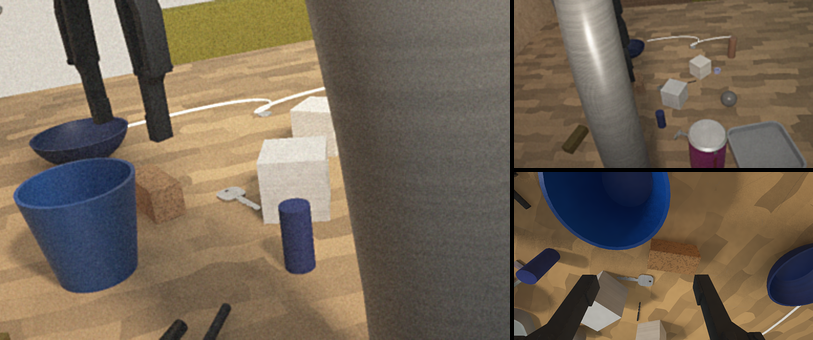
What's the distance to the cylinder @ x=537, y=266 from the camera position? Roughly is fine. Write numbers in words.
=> eighteen centimetres
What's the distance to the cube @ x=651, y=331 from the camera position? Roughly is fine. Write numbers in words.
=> twenty-nine centimetres
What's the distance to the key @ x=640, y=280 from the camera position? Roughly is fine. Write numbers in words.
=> twenty-four centimetres
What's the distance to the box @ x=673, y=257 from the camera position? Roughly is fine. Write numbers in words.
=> eighteen centimetres
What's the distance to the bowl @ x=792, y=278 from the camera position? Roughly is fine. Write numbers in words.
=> twenty-four centimetres
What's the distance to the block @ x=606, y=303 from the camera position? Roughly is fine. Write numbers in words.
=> twenty centimetres
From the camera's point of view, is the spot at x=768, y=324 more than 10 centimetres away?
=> yep
